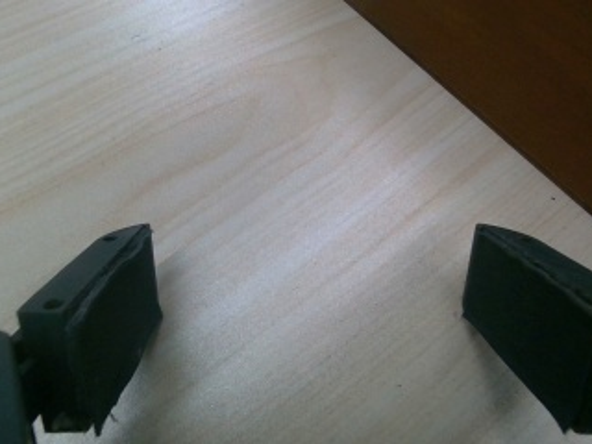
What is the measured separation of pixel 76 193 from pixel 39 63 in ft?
0.191

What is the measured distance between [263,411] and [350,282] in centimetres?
3.9

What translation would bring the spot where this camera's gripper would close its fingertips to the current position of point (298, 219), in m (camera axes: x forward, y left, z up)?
(0.002, 0.002, 0.008)

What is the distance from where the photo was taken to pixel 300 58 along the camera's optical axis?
0.143 meters

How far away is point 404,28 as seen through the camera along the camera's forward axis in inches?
5.57

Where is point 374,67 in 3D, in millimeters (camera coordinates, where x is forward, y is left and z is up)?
(142, -27, 54)

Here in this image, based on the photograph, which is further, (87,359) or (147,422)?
(147,422)

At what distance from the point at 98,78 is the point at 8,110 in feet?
0.103

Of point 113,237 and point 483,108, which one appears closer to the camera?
point 113,237

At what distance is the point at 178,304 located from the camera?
104mm

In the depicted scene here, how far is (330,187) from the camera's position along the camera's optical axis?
0.397 feet

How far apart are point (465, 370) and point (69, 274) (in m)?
0.091

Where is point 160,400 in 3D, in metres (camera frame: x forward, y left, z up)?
(0.094, 0.033, -0.043)

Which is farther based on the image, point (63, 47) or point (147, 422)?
point (63, 47)

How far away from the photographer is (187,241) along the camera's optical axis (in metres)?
0.112

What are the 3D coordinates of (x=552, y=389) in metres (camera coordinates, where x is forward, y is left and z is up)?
(0.071, -0.043, -0.029)

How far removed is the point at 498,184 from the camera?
0.407ft

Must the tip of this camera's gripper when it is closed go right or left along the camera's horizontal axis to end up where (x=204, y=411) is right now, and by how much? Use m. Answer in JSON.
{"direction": "left", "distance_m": 0.024}

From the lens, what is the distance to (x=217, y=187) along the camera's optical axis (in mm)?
119

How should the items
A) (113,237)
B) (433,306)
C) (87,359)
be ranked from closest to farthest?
(87,359), (113,237), (433,306)

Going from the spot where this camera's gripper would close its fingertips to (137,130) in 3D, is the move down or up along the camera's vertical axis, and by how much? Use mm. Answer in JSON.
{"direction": "up", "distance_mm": 37}

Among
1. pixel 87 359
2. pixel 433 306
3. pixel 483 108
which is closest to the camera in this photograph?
pixel 87 359

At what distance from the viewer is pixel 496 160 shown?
0.128 m

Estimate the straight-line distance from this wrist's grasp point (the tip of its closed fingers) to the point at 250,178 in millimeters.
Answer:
27

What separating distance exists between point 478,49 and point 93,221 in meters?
0.125

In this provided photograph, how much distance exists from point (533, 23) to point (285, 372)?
0.359 ft

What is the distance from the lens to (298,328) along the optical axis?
0.338 ft
